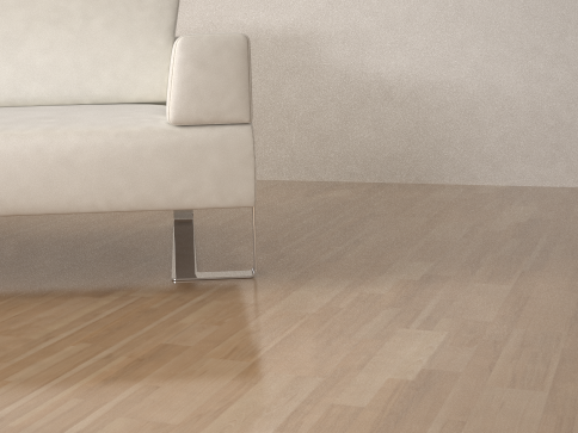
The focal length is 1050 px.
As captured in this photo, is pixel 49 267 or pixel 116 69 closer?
pixel 49 267

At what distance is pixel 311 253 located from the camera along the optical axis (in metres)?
2.79

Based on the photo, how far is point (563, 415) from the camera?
1.63m

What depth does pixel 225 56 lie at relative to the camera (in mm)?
2287

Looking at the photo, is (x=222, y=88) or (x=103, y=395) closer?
(x=103, y=395)

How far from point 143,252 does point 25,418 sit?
124 cm

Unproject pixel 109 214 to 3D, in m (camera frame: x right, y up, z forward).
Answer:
(-0.59, 0.01, 3.48)

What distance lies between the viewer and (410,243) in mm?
2893

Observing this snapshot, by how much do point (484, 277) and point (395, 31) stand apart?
1.68 m

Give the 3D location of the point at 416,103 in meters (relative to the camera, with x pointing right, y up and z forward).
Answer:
(0.48, 0.43, 3.98)

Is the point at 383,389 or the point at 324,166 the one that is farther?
the point at 324,166

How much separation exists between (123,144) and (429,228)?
113 cm

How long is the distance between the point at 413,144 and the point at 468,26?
1.61 feet

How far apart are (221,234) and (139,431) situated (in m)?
1.53

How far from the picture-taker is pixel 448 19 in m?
3.89

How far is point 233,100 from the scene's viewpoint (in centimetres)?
231

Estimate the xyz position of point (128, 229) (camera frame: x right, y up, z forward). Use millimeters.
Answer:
(-485, -40, 3186)

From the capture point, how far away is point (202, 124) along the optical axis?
7.68 feet

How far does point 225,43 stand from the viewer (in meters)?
2.28

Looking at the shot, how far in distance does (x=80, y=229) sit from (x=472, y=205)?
4.14ft

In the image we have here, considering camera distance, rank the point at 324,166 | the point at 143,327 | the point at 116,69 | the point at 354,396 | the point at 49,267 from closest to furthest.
the point at 354,396 → the point at 143,327 → the point at 49,267 → the point at 116,69 → the point at 324,166

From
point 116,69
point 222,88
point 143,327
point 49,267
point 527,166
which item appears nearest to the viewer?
point 143,327

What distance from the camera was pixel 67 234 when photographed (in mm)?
3126
